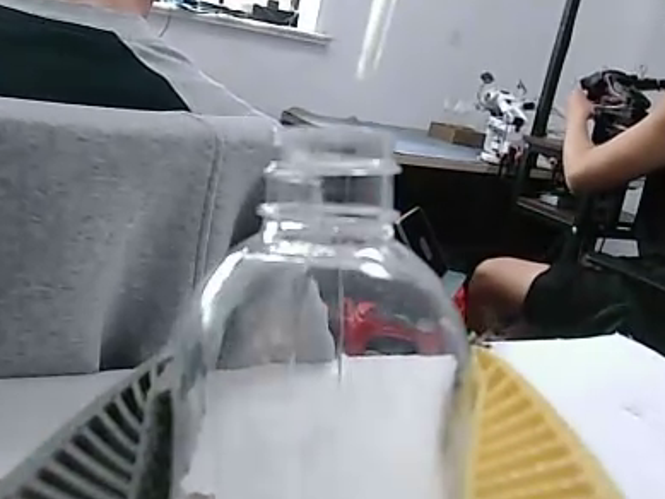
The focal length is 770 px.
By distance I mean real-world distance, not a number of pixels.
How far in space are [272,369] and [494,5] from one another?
280.2 cm

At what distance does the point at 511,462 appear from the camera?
0.329 feet

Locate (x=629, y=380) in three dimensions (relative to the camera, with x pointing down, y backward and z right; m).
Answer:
(0.105, -0.652, 0.240)

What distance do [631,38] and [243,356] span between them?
311.0 cm

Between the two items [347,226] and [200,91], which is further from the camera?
[200,91]

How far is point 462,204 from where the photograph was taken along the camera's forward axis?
81.03 inches

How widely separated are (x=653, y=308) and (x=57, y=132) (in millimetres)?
1362

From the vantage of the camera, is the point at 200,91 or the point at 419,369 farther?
the point at 200,91

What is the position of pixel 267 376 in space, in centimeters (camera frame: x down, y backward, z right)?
(1.7, -10.4, -0.9)

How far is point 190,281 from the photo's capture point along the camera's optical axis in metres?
0.511

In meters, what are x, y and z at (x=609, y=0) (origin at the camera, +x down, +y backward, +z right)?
(-0.907, -2.841, 1.007)

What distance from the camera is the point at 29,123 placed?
429mm

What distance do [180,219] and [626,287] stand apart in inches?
50.62

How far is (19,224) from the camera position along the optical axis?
1.466 ft

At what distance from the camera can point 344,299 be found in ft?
0.340

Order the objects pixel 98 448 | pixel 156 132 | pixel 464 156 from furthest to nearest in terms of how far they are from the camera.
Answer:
pixel 464 156 → pixel 156 132 → pixel 98 448

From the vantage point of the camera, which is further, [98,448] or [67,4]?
[67,4]

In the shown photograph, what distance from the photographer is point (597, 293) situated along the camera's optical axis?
1.609 m

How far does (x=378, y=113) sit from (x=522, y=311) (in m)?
1.166

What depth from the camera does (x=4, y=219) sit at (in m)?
0.442

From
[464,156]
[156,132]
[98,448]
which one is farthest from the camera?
[464,156]

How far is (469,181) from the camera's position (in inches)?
80.66

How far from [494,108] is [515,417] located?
7.046ft
